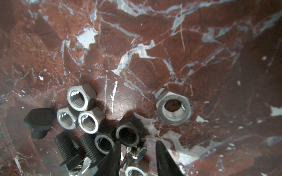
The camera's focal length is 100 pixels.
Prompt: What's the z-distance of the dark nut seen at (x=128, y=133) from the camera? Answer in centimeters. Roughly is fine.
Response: 10cm

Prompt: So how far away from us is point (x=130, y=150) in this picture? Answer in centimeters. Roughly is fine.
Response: 10cm

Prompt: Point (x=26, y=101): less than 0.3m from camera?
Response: Yes

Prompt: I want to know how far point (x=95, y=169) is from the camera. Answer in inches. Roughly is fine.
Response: 4in

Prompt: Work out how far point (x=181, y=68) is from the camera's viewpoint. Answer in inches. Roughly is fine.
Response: 3in

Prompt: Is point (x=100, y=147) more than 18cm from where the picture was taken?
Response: No

